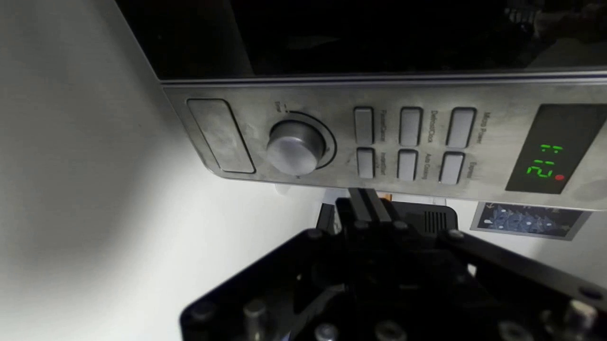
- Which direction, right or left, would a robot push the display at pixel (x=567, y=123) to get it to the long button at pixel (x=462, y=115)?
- Left.
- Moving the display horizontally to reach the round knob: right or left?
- Left.
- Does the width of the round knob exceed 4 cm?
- No.
